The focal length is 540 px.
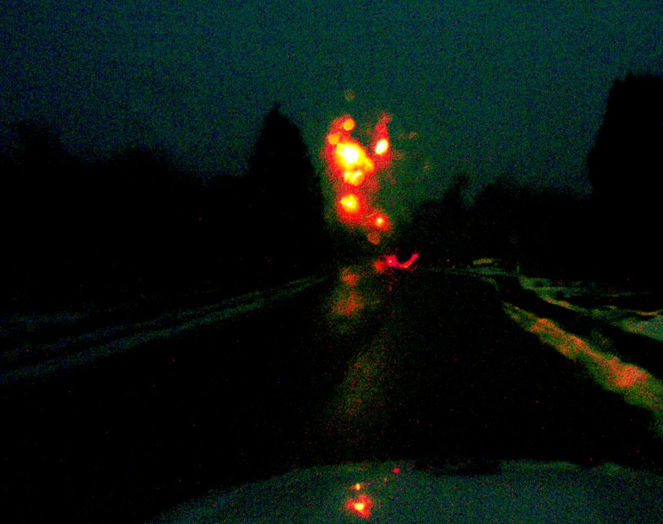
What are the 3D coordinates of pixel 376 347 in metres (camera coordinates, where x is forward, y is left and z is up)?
(9.33, -0.76, -1.45)

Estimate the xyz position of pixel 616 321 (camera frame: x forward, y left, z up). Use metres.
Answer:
(10.81, -6.13, -1.29)

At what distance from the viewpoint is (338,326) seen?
12276mm

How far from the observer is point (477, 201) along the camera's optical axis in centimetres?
5763

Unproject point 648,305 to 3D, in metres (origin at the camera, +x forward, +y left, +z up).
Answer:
(12.08, -7.73, -1.08)

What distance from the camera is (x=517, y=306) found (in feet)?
45.4

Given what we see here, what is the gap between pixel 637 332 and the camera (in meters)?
9.46

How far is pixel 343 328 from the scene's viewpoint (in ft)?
39.1

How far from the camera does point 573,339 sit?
8.23 meters

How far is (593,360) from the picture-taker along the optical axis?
679 centimetres

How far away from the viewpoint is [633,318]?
1057 centimetres

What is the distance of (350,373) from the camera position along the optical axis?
24.0 feet
